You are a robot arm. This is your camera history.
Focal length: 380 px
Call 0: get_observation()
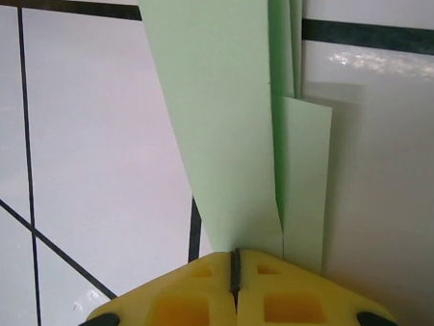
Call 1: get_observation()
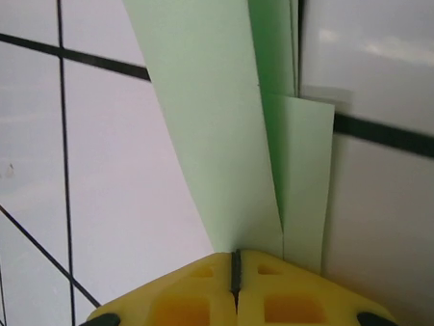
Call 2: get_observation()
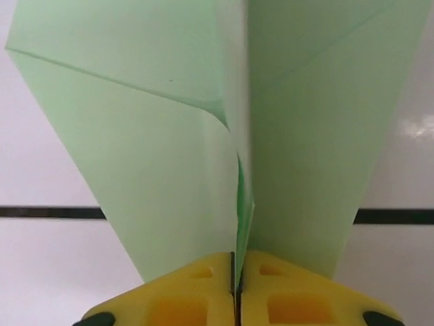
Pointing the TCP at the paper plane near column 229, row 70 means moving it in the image up.
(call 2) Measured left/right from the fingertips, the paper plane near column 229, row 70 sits 0.002 meters left.
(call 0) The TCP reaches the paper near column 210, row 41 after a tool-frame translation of 0.006 meters left, 0.052 meters up and 0.018 meters forward.
